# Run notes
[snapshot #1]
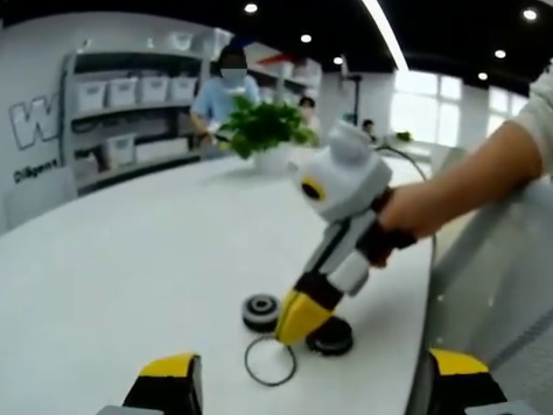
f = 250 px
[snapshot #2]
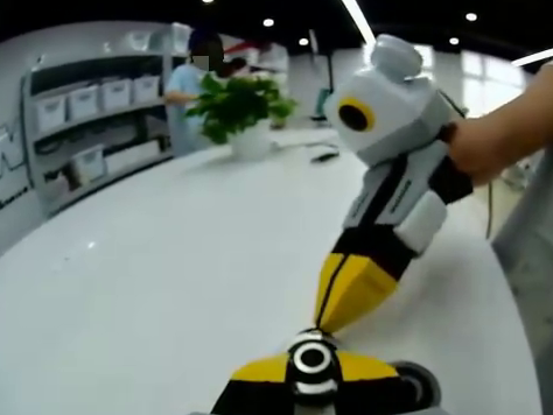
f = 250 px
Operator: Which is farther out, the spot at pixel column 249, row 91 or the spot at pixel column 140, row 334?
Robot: The spot at pixel column 249, row 91
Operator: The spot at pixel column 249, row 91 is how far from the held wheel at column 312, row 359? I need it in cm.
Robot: 73.9 cm
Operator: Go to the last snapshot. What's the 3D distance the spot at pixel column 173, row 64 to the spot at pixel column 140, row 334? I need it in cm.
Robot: 288.2 cm
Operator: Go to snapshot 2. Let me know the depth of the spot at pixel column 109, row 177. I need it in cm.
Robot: 181.0 cm
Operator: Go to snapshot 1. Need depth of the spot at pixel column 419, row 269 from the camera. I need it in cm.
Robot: 31.8 cm
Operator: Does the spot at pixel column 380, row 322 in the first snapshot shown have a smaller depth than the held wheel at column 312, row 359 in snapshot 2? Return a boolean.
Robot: False
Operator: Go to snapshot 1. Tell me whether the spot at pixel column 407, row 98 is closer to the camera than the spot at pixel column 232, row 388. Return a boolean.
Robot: False
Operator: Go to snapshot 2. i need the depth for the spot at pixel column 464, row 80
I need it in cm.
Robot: 309.3 cm
